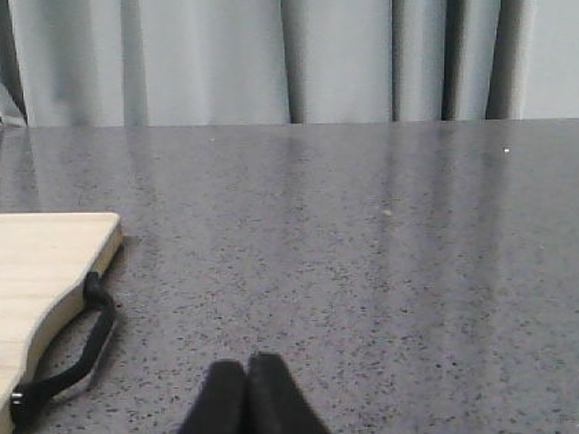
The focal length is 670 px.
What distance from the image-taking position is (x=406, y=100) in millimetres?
735

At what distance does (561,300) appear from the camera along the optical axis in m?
0.357

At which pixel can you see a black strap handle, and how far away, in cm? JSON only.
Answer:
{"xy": [90, 353], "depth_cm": 28.8}

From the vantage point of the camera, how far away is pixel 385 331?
0.328 m

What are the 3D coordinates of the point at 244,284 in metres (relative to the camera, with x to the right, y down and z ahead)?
(-0.025, 0.038, 0.374)

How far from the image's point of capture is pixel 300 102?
74.8 cm

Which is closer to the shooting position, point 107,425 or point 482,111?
point 107,425

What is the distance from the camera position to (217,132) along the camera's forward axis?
701mm

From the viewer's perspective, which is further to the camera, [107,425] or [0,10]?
[0,10]

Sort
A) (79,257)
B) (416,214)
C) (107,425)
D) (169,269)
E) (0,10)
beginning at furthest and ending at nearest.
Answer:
(0,10) > (416,214) > (169,269) > (79,257) > (107,425)

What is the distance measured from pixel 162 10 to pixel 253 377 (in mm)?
674

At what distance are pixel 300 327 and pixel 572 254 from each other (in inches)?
7.19

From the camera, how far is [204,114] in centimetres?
73.9

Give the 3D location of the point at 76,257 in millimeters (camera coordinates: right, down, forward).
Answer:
(-118, 22, 366)

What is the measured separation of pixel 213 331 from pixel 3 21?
53.2 cm

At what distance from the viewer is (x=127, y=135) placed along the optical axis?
0.700 metres

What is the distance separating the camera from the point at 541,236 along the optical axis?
435 millimetres

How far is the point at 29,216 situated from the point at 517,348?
0.981 ft
